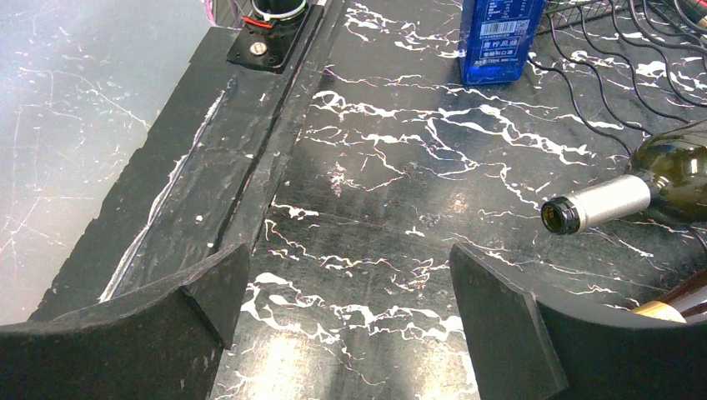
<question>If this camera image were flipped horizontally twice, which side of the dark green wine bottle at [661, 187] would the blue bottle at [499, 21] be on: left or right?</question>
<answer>left</answer>
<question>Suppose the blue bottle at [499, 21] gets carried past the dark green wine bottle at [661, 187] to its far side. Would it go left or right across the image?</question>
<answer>right</answer>
